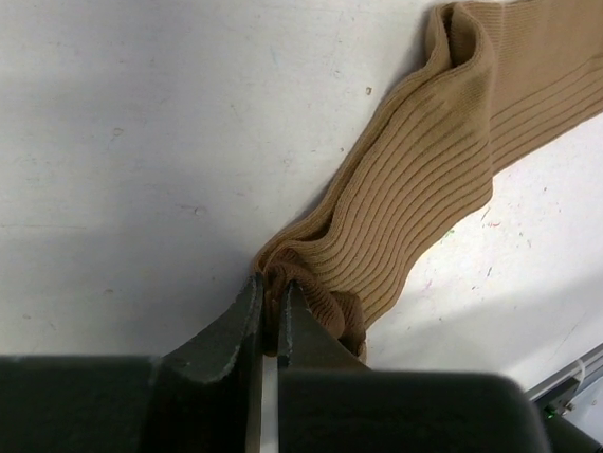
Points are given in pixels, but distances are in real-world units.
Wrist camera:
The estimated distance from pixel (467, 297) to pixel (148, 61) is 23.3cm.
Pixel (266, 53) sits 12.4cm from the camera.
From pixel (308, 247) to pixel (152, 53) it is 8.3cm.
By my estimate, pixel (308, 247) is 15.7cm from the camera.
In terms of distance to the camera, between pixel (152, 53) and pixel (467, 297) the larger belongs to pixel (467, 297).
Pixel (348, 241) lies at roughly 16.7cm from the camera.
